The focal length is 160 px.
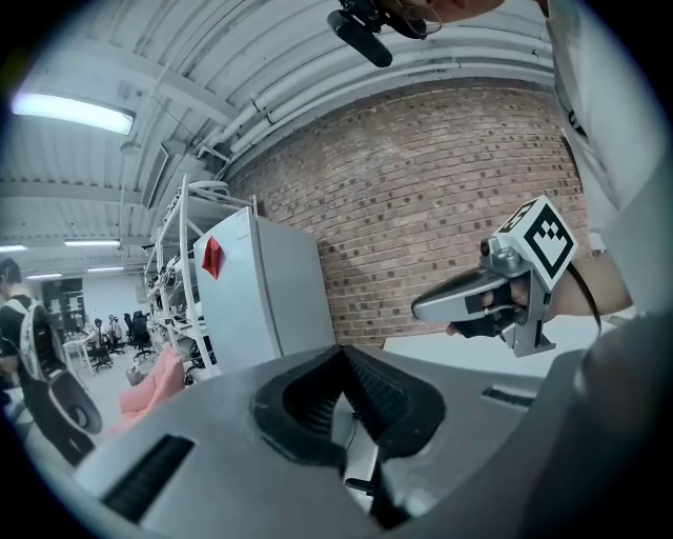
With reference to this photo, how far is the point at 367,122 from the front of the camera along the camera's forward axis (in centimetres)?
91.8

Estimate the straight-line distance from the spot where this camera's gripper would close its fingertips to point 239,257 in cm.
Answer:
58.2

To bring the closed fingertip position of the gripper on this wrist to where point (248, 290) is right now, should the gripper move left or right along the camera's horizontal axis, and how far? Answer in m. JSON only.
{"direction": "left", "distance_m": 0.331}

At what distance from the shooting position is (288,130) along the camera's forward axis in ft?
3.854

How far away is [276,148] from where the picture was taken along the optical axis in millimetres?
1244

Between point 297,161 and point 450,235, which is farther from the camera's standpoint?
point 297,161

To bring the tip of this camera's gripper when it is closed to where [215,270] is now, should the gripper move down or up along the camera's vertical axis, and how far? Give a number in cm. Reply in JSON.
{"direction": "up", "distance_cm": 4.0}

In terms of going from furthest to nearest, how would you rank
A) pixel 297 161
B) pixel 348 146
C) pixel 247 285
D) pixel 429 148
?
pixel 297 161 > pixel 348 146 > pixel 429 148 > pixel 247 285

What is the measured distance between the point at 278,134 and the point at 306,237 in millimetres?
1218

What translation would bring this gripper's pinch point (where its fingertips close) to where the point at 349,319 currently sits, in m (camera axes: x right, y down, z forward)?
(0.079, 0.306, 0.940)

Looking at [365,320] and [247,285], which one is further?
[365,320]

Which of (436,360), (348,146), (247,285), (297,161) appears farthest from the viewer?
(297,161)

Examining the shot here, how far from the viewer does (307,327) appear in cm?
75.6

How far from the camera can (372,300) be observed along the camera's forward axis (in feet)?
3.232

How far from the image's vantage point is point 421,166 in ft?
2.686

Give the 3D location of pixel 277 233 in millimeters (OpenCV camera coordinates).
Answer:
(-267, -151, 678)

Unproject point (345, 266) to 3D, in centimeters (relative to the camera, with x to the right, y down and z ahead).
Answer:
(5.7, -0.1, 104.4)

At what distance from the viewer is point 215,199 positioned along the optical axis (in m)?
0.920

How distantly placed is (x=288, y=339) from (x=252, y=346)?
0.148 m

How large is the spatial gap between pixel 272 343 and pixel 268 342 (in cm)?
1.7

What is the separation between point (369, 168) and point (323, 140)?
489 millimetres

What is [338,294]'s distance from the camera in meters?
1.073

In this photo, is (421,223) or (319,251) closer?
(421,223)

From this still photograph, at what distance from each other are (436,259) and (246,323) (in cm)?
100.5

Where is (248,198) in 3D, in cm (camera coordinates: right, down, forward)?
(-87.2, -67.9, 138.5)

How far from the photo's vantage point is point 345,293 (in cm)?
105.3

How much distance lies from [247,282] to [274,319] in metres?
0.173
